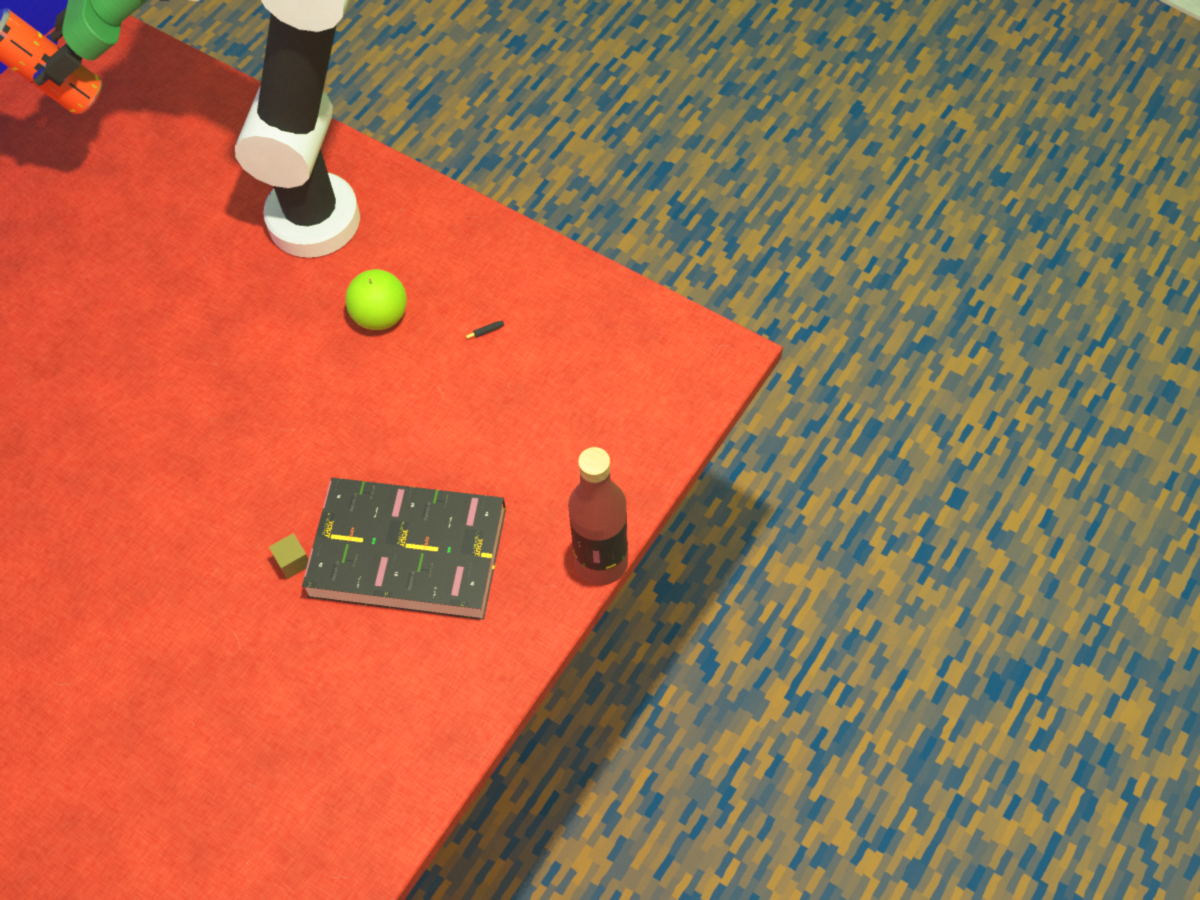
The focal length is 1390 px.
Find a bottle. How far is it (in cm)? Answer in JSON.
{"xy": [598, 521], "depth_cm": 140.7}
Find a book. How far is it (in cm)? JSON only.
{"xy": [405, 548], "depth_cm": 153.1}
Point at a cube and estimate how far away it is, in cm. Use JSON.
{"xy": [290, 556], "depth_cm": 153.1}
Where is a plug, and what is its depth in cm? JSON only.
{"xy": [485, 329], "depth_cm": 169.6}
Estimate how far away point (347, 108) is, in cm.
279.5
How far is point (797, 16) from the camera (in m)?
2.882
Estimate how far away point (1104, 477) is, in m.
2.339
